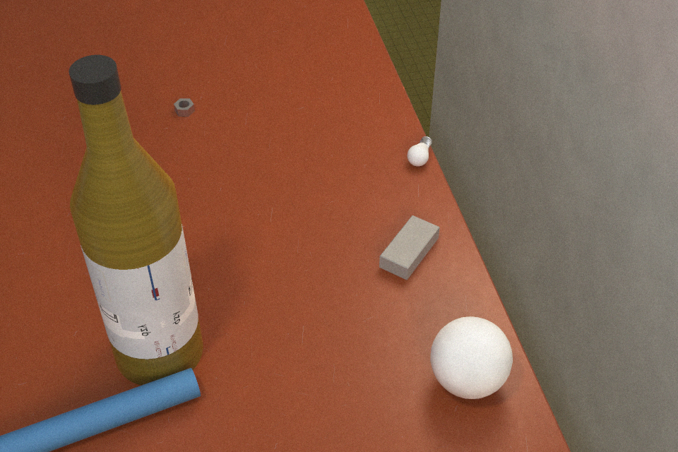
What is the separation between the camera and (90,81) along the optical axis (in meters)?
0.586

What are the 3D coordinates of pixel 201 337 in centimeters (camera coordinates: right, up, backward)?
(-11.9, -9.7, -80.8)

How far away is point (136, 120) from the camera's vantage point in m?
1.026

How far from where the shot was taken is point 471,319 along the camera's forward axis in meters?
0.757

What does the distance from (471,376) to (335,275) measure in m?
0.188

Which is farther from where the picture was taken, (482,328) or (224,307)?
(224,307)

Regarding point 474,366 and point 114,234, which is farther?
point 474,366

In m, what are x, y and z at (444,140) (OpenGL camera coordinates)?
(0.187, 0.150, -1.656)

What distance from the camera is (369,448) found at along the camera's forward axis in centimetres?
74.7

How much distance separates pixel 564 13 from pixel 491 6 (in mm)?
243

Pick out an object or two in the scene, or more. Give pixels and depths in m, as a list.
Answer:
- ball (471, 357): 0.734 m
- block (409, 247): 0.872 m

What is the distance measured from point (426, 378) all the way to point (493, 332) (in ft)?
0.263

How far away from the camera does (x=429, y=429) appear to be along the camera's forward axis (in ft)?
2.490

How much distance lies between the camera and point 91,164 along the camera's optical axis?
2.087 ft

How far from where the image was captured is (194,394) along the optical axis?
0.765 meters

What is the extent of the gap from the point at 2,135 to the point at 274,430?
47.8 centimetres

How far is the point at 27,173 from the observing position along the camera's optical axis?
968 millimetres

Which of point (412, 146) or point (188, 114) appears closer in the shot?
point (412, 146)
